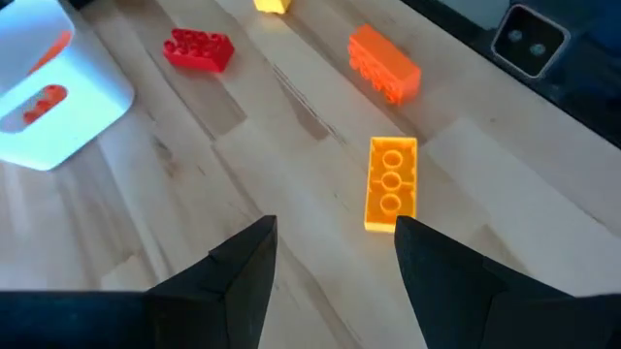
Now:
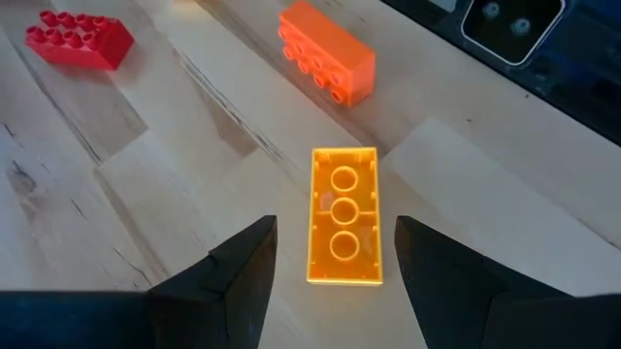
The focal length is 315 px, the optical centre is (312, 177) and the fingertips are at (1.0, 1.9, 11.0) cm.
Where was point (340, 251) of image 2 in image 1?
[387, 207]
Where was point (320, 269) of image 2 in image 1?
[373, 217]
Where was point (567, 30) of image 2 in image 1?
[576, 53]
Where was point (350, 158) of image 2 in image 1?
[397, 145]
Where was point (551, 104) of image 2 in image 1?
[562, 109]
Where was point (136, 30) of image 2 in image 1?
[235, 42]
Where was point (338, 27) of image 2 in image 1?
[394, 47]
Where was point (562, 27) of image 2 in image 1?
[571, 51]
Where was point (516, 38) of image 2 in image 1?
[534, 57]
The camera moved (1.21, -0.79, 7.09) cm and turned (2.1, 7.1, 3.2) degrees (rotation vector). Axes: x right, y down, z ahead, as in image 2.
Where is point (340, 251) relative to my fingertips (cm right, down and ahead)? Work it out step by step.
Same point in image 1: (387, 207)
Lens distortion: small
With the camera's turn undone = (387, 207) rotated by (-2.1, -7.1, -3.2) degrees = (349, 215)
Parallax in y = 215 − 251 = -36 px
Pixels from centre = 215 − 177 = 38 px
Depth = (focal length × move down − pixels from centre × move ahead) ÷ parallax = (315 × (-0.79) − 38 × 7.09) ÷ (-36) = (-248.85 − 269.42) ÷ (-36) = -518.27 ÷ (-36) = 14.4 cm
Right of the camera = (x − centre x) × depth ÷ focal length = (340 − 312) × 14.4 ÷ 315 = 1.3 cm
Down from the camera = (y − centre y) × depth ÷ focal length = (251 − 177) × 14.4 ÷ 315 = 3.4 cm
From the fingertips = (right, down, depth) − fingertips = (1.3, 3.4, 14.4) − (1.0, 1.9, 11.0) = (0.3, 1.5, 3.4) cm
If I closed now, would that point be between the fingertips? no
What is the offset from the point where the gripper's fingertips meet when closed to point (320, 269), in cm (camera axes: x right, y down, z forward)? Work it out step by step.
Same point in image 1: (373, 217)
Lens distortion: small
With the camera's turn undone = (373, 217) rotated by (-2.1, -7.1, -3.2) degrees = (336, 226)
Parallax in y = 226 − 269 = -43 px
Pixels from centre = 226 − 177 = 49 px
Depth = (focal length × move down − pixels from centre × move ahead) ÷ parallax = (315 × (-0.79) − 49 × 7.09) ÷ (-43) = (-248.85 − 347.41) ÷ (-43) = -596.26 ÷ (-43) = 13.9 cm
Right of the camera = (x − centre x) × depth ÷ focal length = (320 − 312) × 13.9 ÷ 315 = 0.4 cm
Down from the camera = (y − centre y) × depth ÷ focal length = (269 − 177) × 13.9 ÷ 315 = 4.1 cm
From the fingertips = (right, down, depth) − fingertips = (0.4, 4.1, 13.9) − (1.0, 1.9, 11.0) = (-0.6, 2.2, 2.9) cm
If I closed now, would that point be between the fingertips? no
